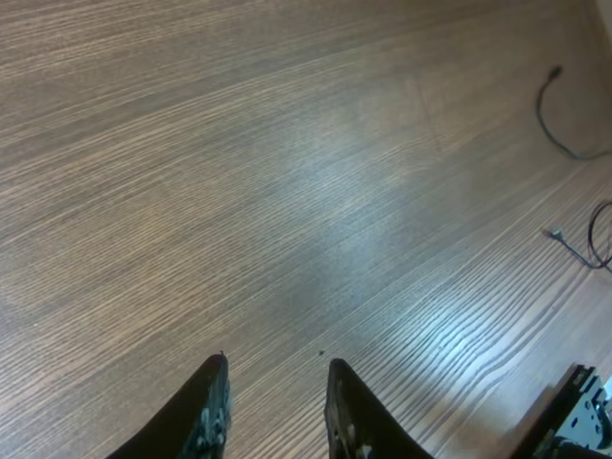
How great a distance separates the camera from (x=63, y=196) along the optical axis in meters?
0.282

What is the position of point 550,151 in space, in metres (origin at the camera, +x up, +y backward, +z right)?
(0.110, -0.596, 0.342)

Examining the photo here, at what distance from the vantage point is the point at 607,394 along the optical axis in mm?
610

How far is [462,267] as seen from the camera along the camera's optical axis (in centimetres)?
48.2

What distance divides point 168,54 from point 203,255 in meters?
0.167

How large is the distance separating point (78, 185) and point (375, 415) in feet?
0.947

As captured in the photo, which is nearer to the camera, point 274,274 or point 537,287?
point 274,274

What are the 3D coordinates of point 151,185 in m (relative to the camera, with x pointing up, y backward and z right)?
(0.034, -0.314, -0.120)

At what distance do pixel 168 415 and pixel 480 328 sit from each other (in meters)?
0.485

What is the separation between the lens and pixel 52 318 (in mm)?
272

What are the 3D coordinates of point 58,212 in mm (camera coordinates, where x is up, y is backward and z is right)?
(12, -280, -174)

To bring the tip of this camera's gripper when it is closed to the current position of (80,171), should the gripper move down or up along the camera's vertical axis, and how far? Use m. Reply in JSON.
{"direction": "up", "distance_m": 0.076}

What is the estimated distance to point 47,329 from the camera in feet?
0.884

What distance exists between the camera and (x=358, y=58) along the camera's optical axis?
0.433 meters

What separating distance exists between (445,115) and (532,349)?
1.024 ft

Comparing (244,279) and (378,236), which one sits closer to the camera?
(244,279)

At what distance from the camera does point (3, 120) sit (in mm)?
268

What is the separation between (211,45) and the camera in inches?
13.81

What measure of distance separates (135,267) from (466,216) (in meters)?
0.369

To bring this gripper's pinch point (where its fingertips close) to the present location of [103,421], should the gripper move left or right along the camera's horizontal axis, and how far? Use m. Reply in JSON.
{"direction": "left", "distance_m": 0.136}

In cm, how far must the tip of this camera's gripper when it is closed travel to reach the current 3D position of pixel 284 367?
27.5

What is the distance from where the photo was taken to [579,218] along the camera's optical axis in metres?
0.617

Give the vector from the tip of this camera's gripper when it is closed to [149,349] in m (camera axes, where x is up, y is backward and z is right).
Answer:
(-0.056, -0.207, -0.110)

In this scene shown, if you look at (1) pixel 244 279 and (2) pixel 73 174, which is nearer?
(2) pixel 73 174

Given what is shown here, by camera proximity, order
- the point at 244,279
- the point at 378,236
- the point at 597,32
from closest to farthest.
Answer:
the point at 244,279 < the point at 378,236 < the point at 597,32

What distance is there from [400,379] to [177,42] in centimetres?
37.5

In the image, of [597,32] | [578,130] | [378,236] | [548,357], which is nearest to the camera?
[378,236]
